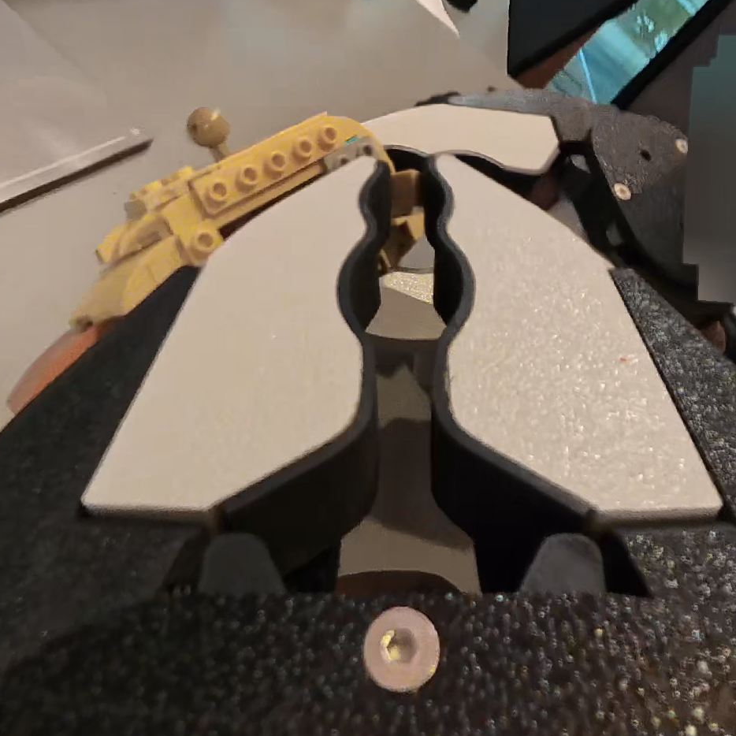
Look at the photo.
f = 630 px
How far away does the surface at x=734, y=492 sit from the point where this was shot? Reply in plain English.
I'd estimate 6.7 cm.
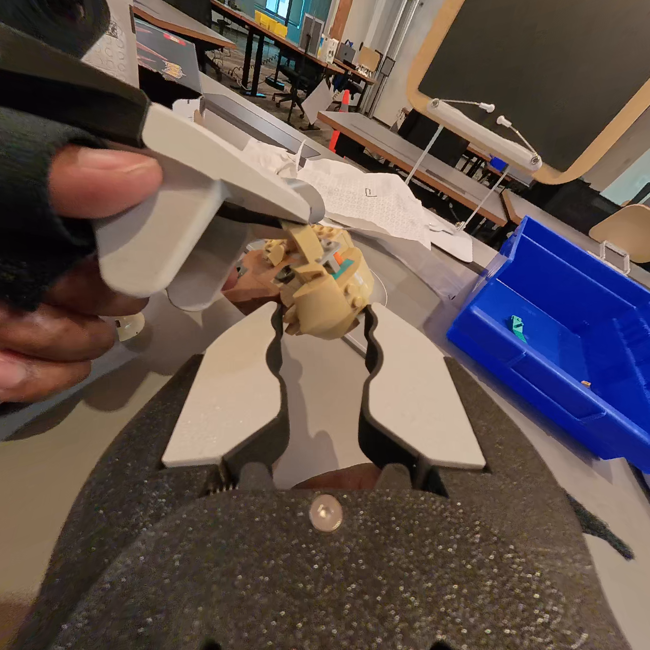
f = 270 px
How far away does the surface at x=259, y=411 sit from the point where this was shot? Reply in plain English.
I'd estimate 7.3 cm.
